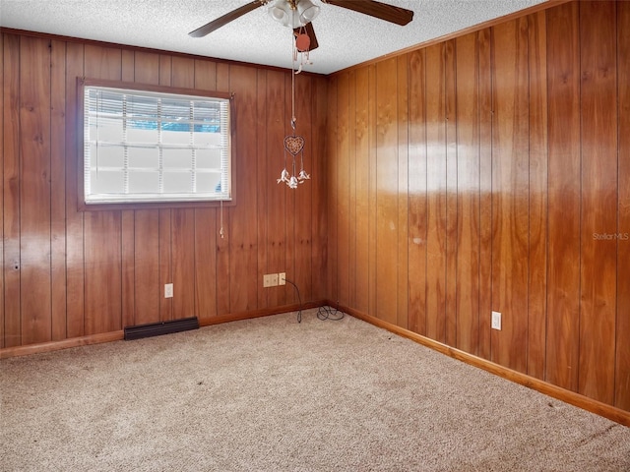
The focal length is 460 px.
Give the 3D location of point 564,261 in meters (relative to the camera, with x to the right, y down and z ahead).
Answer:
(1.42, 0.14, 2.60)

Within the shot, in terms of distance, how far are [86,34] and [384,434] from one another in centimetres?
327

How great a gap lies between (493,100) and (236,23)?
1.75 meters

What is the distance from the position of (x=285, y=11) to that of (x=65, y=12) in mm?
1706

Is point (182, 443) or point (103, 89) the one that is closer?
point (182, 443)

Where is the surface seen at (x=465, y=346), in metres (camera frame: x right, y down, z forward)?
(1.06, 0.78, 3.23)

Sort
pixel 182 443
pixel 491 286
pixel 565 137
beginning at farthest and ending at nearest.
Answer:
1. pixel 491 286
2. pixel 565 137
3. pixel 182 443

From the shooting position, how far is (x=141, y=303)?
372 centimetres

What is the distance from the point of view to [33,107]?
3.25 metres

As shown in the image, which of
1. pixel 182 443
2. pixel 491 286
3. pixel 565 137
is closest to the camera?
pixel 182 443

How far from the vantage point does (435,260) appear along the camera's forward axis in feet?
11.3

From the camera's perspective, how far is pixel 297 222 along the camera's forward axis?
4.45 meters

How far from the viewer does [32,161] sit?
3.25 meters

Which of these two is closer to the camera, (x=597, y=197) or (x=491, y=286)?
(x=597, y=197)

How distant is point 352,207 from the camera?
14.1ft

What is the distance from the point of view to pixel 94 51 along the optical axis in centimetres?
342

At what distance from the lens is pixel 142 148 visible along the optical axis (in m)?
3.66

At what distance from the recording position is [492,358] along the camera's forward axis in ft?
9.96

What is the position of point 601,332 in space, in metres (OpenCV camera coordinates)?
(1.54, 0.52, 2.45)

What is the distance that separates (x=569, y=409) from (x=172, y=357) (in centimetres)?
252

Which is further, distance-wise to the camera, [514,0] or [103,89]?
[103,89]

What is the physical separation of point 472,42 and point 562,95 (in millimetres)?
792

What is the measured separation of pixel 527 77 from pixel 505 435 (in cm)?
202
